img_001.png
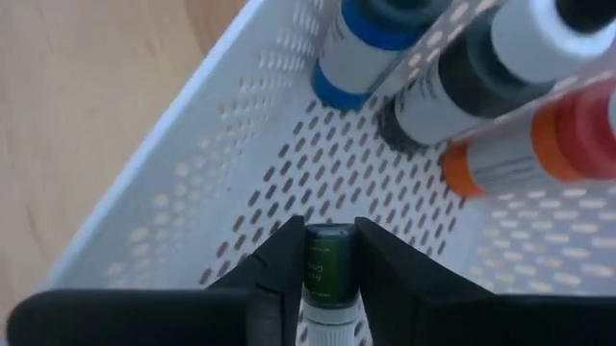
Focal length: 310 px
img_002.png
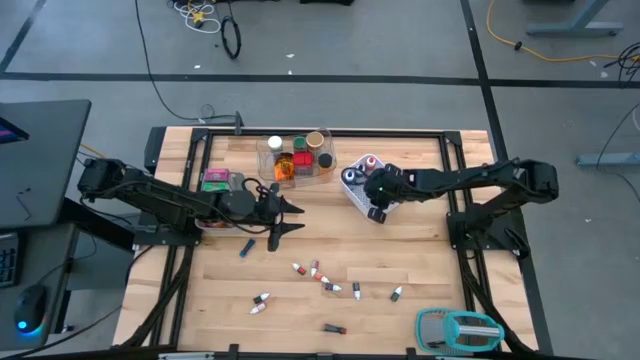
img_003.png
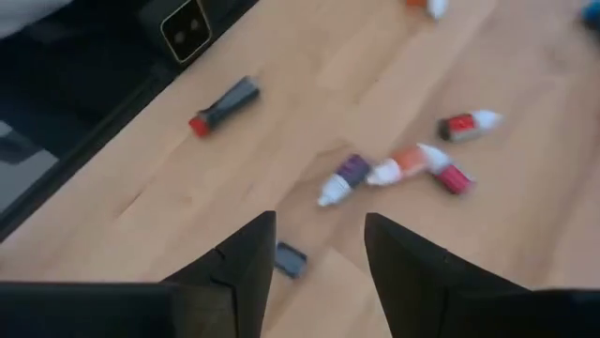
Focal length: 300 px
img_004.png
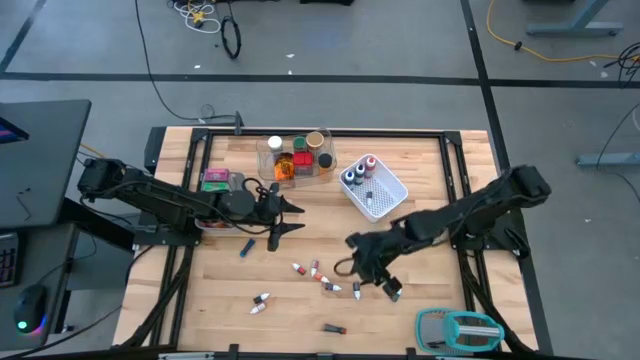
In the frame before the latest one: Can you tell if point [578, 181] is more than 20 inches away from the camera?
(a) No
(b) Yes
a
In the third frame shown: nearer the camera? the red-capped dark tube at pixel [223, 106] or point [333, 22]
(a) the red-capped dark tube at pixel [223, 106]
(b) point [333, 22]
a
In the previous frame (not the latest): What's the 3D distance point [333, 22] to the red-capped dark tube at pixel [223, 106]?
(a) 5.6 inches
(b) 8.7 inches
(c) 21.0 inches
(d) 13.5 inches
a
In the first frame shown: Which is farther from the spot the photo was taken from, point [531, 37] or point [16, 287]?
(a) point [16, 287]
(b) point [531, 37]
a
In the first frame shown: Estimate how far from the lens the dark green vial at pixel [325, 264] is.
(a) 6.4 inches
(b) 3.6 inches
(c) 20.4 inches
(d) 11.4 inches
b
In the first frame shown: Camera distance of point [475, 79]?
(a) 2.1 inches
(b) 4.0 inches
b
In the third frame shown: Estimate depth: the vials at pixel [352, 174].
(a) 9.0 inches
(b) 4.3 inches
a
